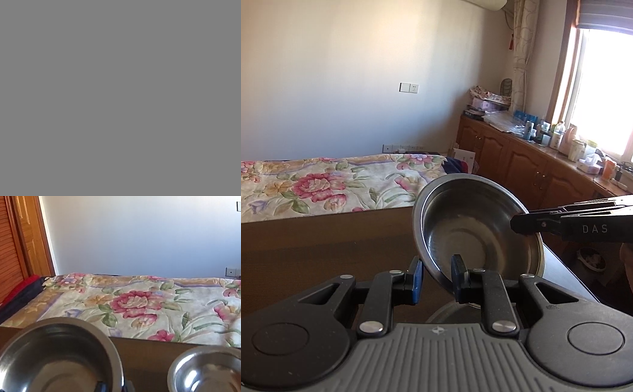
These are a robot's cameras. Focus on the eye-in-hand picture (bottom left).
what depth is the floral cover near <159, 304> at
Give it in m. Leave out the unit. 1.078
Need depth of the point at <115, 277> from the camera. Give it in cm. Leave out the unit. 145.1
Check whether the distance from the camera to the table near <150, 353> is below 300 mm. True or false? False.
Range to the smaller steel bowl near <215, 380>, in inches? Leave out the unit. 10.7
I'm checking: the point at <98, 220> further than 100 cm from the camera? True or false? True.
